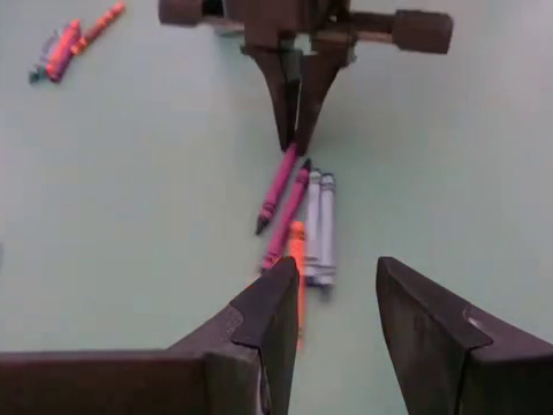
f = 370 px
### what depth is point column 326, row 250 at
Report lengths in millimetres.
249 mm.

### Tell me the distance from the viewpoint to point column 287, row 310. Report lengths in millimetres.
81 mm.

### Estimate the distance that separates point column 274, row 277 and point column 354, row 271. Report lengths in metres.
0.159 m.

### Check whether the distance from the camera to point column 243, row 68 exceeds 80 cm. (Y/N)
N.

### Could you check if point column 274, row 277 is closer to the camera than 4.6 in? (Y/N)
Y.

